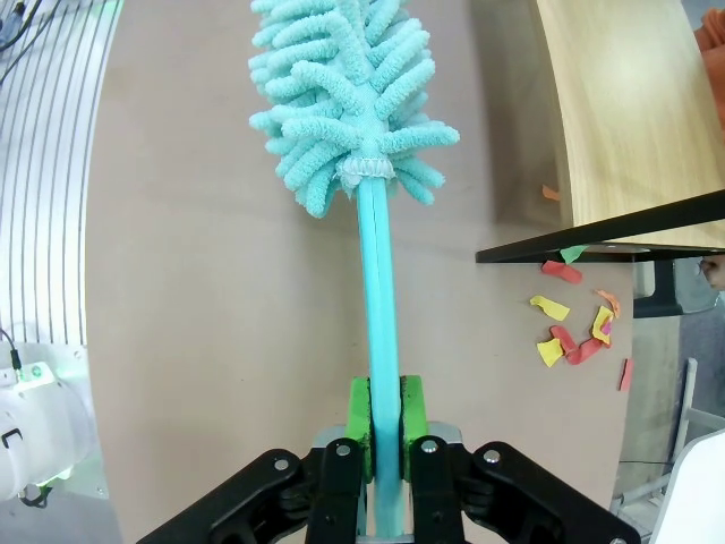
Q: The handle seen at (380, 295) or the point at (248, 482): which one is farther away from the camera?
A: handle seen at (380, 295)
Q: camera to the point at (463, 180) distance pls
In millimeters, please. Just the number.
A: 384
Q: Could you figure out which of the point at (162, 235) and the point at (429, 489) is farther away?
A: point at (162, 235)
Q: distance camera the point at (579, 322)
In millimeters, please. Just the number.
A: 393
Q: How far away from the viewer does the point at (286, 485) sit (millimeters)? Just the number.
A: 95
Q: What's the z-distance of the point at (337, 117) from the camera (millimeters)? Just the number.
A: 123
